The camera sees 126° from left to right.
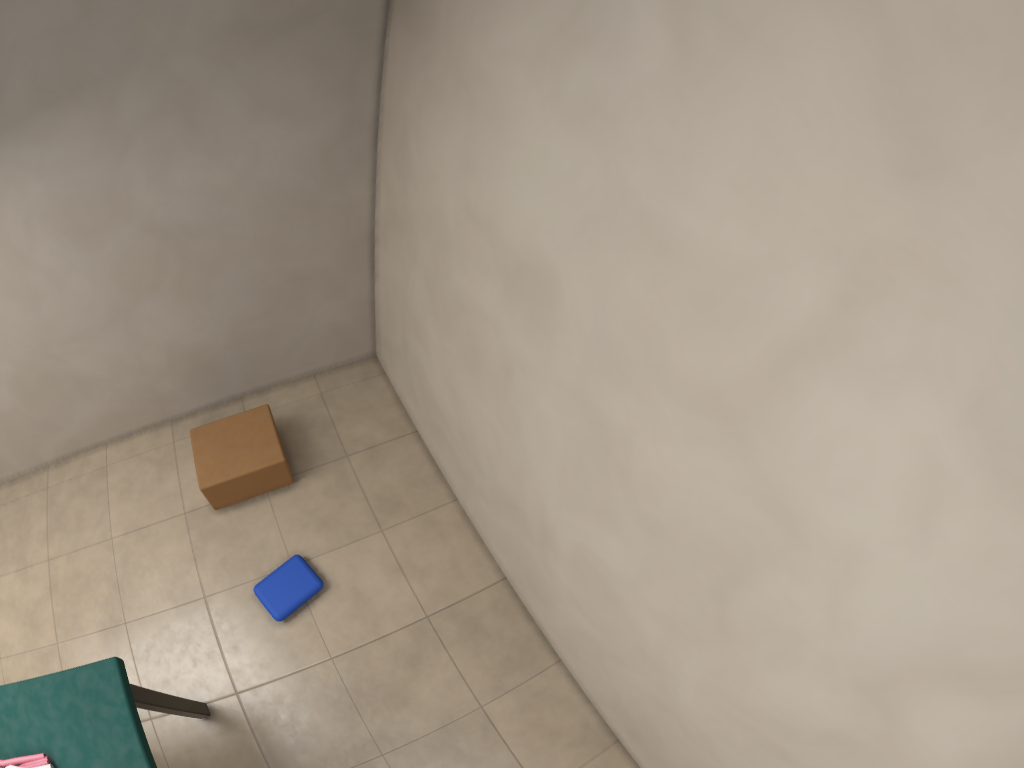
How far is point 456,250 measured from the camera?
4.718 ft

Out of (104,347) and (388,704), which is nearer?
(388,704)

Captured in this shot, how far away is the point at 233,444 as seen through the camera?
1.882 meters

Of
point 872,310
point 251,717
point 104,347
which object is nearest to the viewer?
point 872,310

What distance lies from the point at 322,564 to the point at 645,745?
1537mm

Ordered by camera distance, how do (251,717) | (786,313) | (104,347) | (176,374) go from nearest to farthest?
1. (786,313)
2. (251,717)
3. (104,347)
4. (176,374)

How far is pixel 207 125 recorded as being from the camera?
1.291 meters

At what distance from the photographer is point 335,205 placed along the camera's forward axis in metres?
1.883

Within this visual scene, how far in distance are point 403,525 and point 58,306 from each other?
6.256 ft

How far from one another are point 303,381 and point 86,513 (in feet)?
4.867

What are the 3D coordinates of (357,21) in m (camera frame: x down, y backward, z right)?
(-1.372, -1.318, -0.585)

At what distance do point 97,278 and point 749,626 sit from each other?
251.6cm

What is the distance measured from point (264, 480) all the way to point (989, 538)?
7.810 ft

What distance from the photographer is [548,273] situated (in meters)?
1.075

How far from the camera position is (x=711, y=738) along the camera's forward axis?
996 millimetres

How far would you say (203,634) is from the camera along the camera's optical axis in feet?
4.812

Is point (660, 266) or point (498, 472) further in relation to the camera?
point (498, 472)

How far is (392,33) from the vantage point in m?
1.370

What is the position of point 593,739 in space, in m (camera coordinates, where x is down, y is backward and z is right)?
(1.463, -1.505, 0.335)

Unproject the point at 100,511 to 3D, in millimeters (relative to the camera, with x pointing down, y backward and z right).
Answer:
(649, -1649, -2095)

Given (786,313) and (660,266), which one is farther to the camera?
(660,266)

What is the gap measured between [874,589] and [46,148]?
2.580 meters

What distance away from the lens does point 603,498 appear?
1154mm
